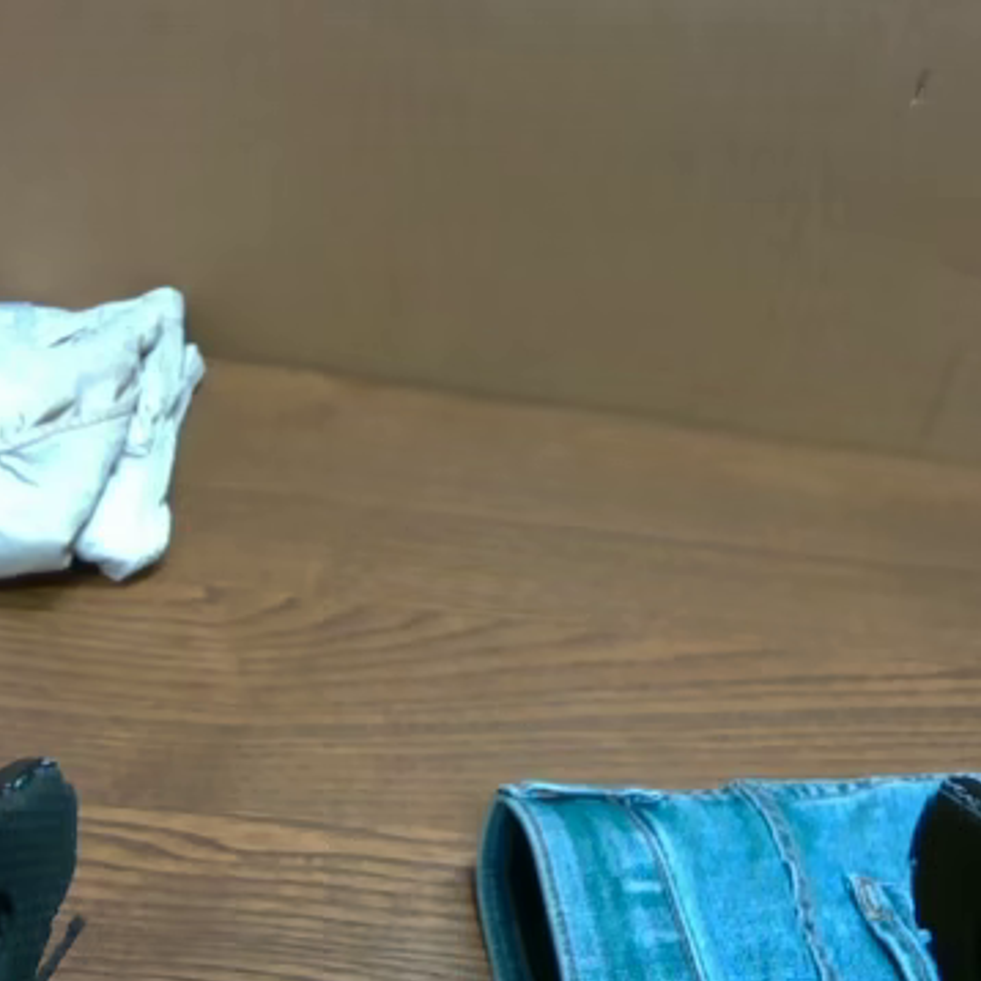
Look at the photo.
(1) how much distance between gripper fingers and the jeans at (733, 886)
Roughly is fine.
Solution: 19 centimeters
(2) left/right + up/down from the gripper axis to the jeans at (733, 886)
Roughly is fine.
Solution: 7 centimeters right, then 14 centimeters down
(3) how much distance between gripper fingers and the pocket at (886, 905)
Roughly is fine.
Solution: 23 centimeters
